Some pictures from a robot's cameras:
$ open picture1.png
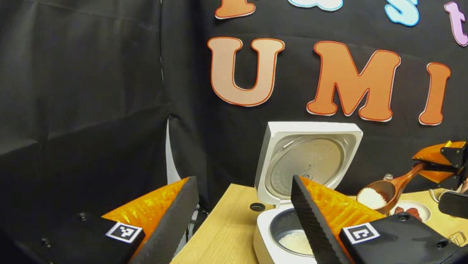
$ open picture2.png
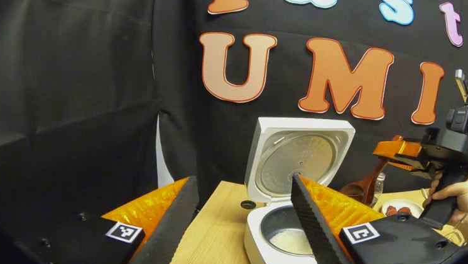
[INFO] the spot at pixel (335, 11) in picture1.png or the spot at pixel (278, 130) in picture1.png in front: The spot at pixel (278, 130) in picture1.png.
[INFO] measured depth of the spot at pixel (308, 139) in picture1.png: 383 mm.
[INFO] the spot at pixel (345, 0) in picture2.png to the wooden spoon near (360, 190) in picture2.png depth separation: 211 mm.
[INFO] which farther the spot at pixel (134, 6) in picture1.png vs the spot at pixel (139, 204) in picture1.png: The spot at pixel (134, 6) in picture1.png.
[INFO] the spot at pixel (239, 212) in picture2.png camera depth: 650 mm.
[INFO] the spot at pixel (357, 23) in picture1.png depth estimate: 549 mm.
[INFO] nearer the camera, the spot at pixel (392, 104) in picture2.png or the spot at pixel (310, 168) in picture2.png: The spot at pixel (310, 168) in picture2.png.
